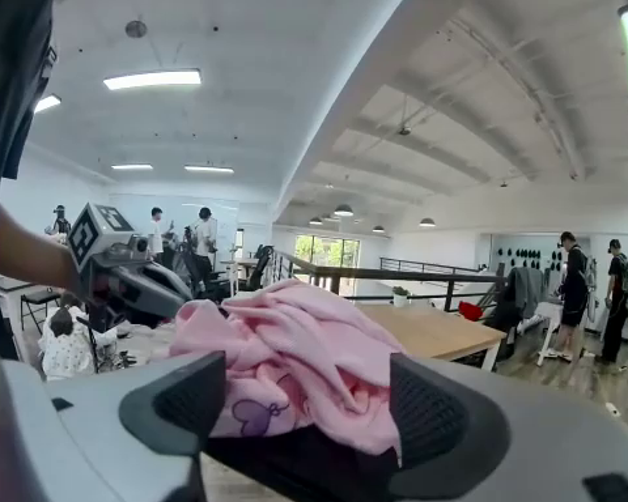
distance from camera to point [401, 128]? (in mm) 2444
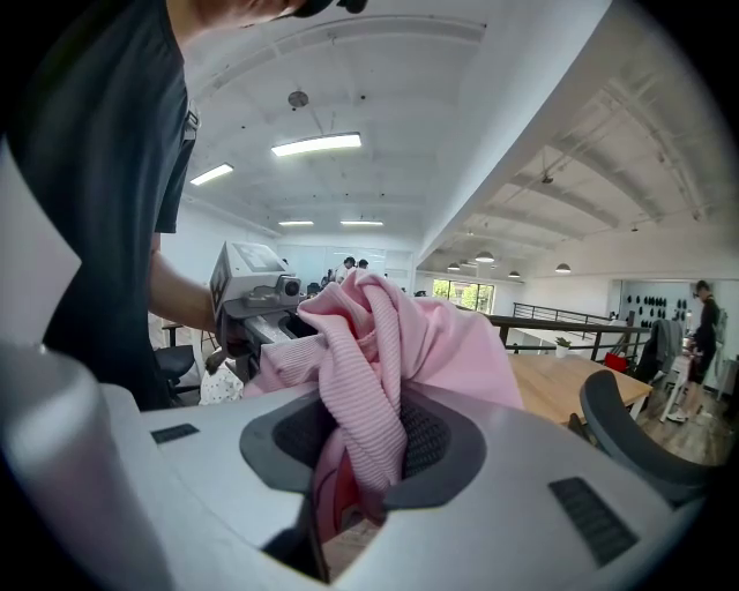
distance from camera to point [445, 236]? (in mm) 2886
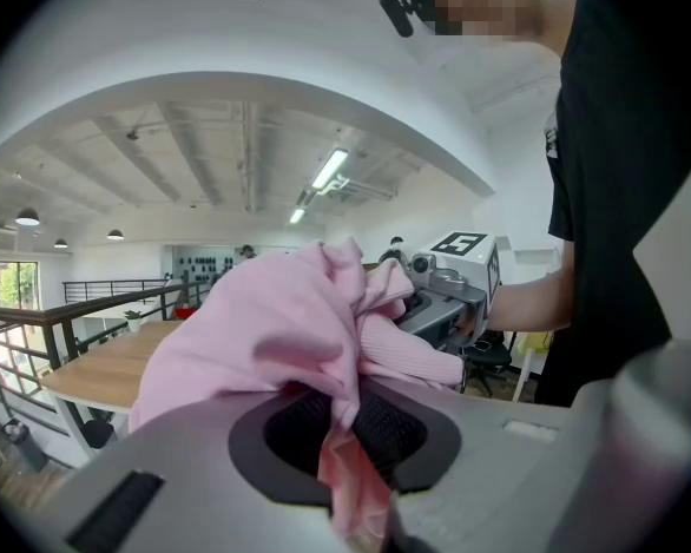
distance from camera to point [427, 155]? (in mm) 1222
